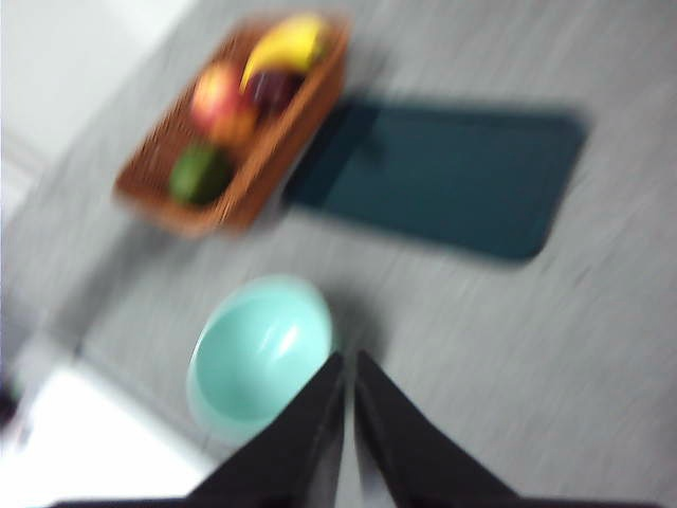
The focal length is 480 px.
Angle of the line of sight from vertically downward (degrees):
39
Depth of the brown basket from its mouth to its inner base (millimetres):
58
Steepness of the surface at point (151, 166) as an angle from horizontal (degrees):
77
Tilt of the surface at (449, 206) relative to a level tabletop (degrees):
1
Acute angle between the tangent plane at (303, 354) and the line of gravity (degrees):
82
